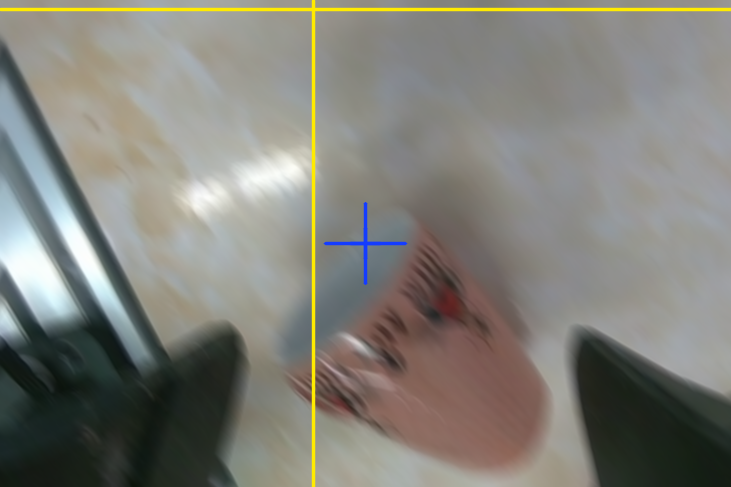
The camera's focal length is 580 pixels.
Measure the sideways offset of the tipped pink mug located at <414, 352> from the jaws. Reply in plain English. 0.4 centimeters right or so.
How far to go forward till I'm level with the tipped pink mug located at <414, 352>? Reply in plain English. 1.1 centimeters or so.
